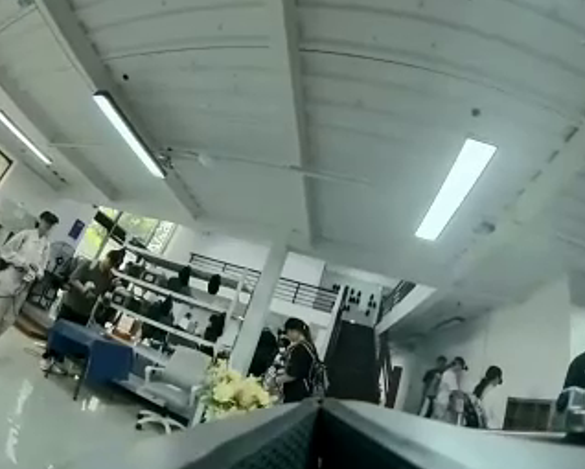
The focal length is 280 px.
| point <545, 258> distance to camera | 243.3 centimeters |
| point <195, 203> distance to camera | 420.2 centimeters |
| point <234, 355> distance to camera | 323.2 centimeters |
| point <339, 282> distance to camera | 597.7 centimeters |
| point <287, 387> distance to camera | 237.5 centimeters |
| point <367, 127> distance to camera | 208.3 centimeters |
